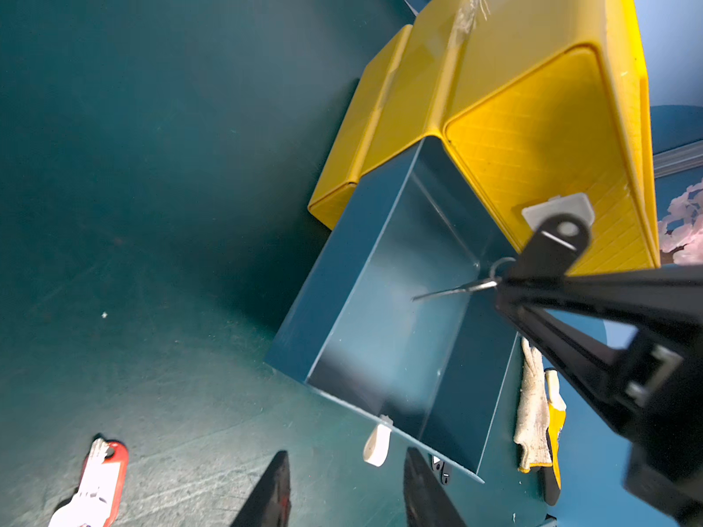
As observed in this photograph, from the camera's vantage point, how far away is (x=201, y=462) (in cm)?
20.2

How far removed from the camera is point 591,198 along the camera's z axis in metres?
0.174

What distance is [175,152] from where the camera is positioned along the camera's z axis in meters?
0.219

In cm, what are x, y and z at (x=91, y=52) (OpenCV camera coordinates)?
(-16.8, -12.7, 19.5)

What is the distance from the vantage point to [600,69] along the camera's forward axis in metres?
0.130

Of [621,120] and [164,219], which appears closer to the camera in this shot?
[621,120]

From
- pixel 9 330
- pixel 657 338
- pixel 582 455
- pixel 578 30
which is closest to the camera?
pixel 657 338

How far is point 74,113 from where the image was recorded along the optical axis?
0.607 ft

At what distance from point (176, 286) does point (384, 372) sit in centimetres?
17.0

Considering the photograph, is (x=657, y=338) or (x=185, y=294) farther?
(x=185, y=294)

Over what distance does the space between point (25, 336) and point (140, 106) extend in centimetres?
15.2

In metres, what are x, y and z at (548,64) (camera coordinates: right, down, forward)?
(0.086, -0.081, 0.134)

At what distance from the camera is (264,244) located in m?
0.253

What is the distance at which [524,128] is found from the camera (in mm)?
157

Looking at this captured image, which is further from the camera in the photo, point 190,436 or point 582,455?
point 582,455

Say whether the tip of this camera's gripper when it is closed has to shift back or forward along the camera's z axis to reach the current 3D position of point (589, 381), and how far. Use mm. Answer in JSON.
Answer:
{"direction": "forward", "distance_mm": 28}

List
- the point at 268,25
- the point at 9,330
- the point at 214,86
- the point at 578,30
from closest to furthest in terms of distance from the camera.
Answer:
the point at 578,30, the point at 9,330, the point at 214,86, the point at 268,25

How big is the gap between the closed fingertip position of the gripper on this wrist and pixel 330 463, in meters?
0.213

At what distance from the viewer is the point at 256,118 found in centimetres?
26.4

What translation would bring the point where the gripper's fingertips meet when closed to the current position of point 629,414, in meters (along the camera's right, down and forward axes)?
(0.122, 0.006, 0.034)

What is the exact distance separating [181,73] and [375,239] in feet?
0.655

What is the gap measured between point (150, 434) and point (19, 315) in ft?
0.319

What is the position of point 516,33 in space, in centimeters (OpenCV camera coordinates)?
(8.6, -11.2, 16.1)

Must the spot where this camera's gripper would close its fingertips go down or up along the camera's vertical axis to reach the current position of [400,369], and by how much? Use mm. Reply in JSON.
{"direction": "down", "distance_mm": 32}

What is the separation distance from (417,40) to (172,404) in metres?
0.324

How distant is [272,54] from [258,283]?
20.1 cm

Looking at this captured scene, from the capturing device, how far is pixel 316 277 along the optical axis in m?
0.181
